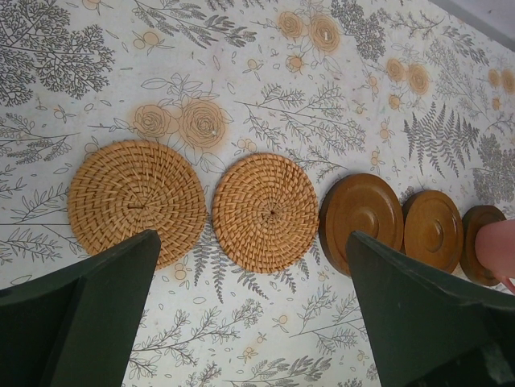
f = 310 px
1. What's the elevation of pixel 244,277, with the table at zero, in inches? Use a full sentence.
Measured up from the table, pixel 244,277 is at 0.0 inches.
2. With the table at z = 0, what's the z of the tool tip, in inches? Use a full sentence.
To bring its tips level with the table, the hand must descend 4.6 inches.
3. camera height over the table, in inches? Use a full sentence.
The lens's height over the table is 10.0 inches.
